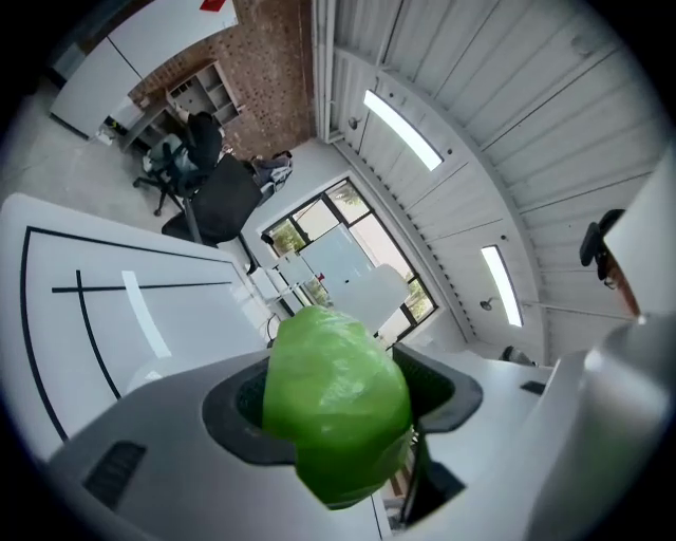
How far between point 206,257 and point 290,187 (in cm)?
300.1

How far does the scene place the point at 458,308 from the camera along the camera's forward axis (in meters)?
2.906

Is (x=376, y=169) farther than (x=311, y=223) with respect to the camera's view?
No

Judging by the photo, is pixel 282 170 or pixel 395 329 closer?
pixel 282 170

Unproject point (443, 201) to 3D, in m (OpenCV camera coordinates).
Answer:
(1.437, -0.971, 1.915)

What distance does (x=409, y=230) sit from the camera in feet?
9.469

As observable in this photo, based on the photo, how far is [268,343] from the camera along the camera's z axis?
1.262ft

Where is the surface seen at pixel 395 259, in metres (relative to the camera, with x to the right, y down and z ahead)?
(1.155, -0.230, 3.251)

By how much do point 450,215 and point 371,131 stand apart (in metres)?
1.814

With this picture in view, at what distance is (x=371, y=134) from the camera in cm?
213.0

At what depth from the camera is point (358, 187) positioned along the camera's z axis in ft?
10.251

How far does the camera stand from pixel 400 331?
123.77 inches

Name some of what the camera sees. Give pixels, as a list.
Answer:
- green vegetable [336, 407]

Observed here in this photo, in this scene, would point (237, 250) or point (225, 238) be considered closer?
point (225, 238)

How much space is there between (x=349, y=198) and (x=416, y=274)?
7.111 ft

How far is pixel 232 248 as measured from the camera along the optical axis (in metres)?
2.391

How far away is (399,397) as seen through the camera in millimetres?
73

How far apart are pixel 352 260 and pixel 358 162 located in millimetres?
2045
